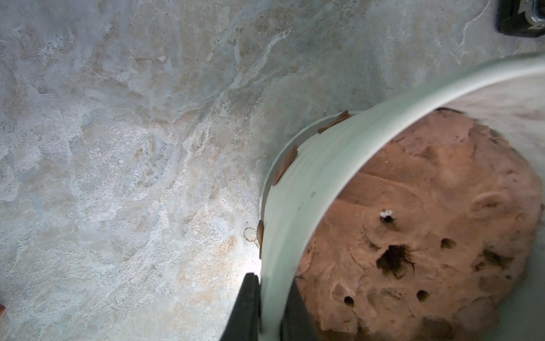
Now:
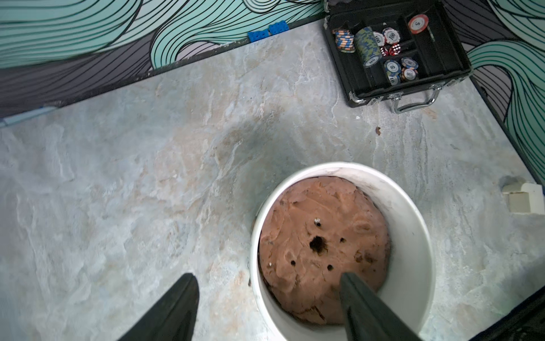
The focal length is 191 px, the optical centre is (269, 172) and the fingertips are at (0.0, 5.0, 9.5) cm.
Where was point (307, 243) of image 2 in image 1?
[372, 262]
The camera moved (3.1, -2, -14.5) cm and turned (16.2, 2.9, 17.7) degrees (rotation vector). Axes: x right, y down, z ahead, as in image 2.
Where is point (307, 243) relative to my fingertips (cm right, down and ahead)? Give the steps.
Match in image 1: (372, 262)
Lens distortion: small
Without the rotation = (372, 262) rotated by (-16.2, -2.9, -17.7) degrees = (410, 292)
Disparity in x = 410 - 307 = 103 px
Pixels from centre = 410 - 269 = 141 px
Depth = (focal length × move right - pixels from centre × move ahead) / disparity = (191 × 3.1 - 141 × (-14.5)) / 103 = (592.1 - (-2044.5)) / 103 = 2636.6 / 103 = 25.6 cm
Right of the camera ≈ 5.1 cm
Down from the camera ≈ 8.9 cm
Offset = (right, down, depth) - fingertips = (5.1, 8.9, 25.6) - (0.0, 5.0, 9.5) = (5.1, 3.9, 16.1) cm
Would the fingertips close on that exact spot? no
